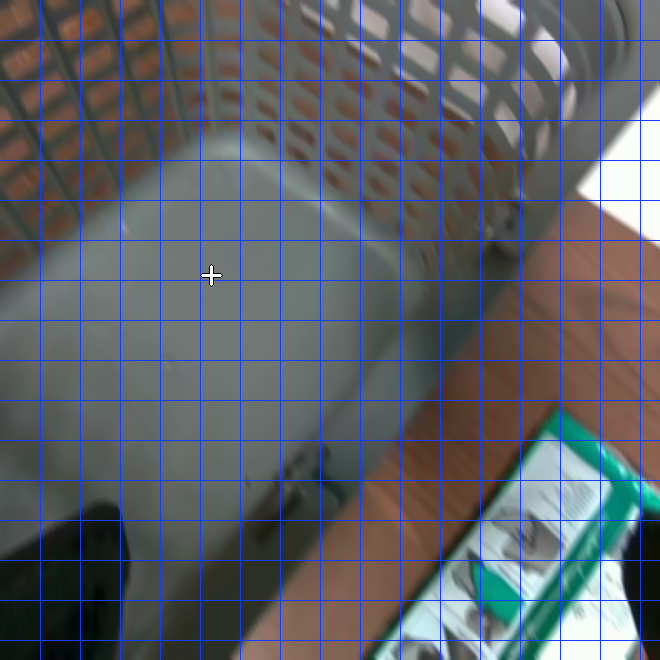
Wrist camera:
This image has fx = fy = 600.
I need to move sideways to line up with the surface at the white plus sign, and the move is 0.13 m left.
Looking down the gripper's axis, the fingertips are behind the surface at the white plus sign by 0.36 m.
